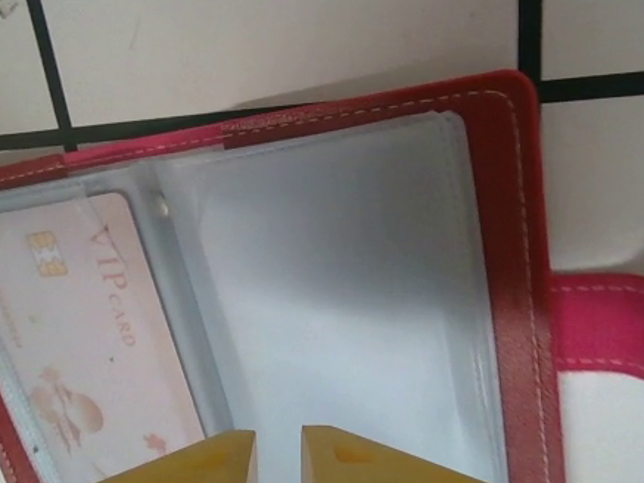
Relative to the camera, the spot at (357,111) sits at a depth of 112 millimetres.
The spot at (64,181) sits 129 millimetres from the camera.
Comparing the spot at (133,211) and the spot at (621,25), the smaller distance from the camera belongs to the spot at (621,25).
